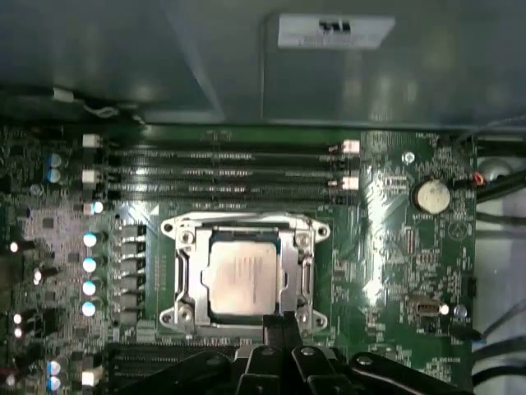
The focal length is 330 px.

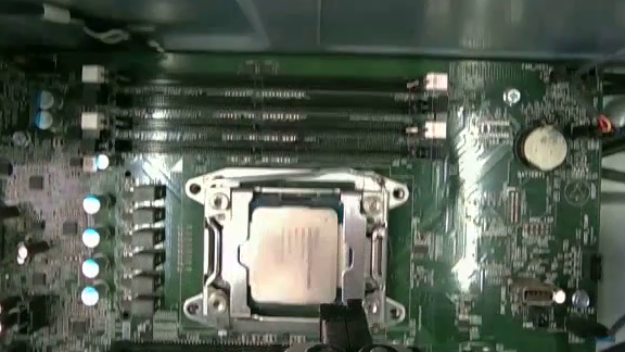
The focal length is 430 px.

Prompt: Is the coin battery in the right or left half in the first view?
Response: right

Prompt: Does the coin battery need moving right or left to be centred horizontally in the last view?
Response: left

